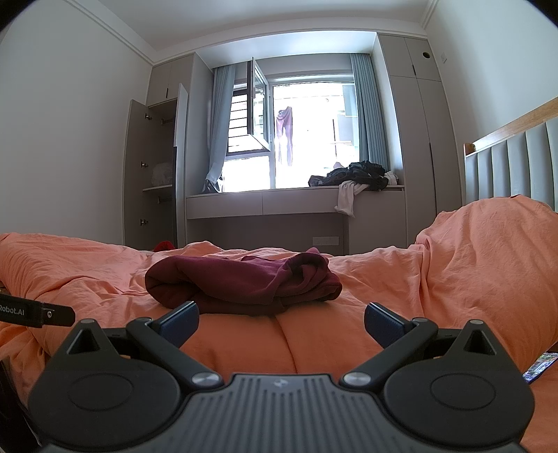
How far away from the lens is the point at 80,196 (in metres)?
1.54

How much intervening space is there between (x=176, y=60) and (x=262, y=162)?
61.66 inches

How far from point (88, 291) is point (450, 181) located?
7.705ft

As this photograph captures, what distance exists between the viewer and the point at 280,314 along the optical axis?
326mm

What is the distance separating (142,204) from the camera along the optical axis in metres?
2.27

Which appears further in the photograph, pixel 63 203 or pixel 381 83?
pixel 381 83

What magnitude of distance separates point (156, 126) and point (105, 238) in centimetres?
136.2

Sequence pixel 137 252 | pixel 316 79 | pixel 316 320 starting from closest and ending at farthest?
pixel 316 320 < pixel 137 252 < pixel 316 79

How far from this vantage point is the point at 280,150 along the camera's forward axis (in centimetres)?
281.6

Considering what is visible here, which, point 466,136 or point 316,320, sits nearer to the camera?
point 316,320

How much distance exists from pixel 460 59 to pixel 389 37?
79.7 centimetres

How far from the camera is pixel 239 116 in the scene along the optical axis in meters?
2.61

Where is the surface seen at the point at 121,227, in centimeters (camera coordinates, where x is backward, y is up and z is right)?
(-200.9, 16.0, -145.5)

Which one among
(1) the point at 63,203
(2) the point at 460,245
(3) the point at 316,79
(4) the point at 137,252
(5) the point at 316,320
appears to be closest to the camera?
(5) the point at 316,320

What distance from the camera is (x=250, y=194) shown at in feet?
6.88

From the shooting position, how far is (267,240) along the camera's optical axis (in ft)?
8.54

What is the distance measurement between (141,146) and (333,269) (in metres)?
2.47

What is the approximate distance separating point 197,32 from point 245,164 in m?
1.65

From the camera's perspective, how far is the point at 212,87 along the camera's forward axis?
2.54 m

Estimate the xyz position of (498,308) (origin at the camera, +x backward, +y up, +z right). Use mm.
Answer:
(-274, -93, 313)

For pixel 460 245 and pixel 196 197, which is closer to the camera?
pixel 460 245

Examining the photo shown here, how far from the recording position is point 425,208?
1.86 m

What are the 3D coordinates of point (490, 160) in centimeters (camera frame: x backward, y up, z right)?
(-103.4, 46.1, 113.7)
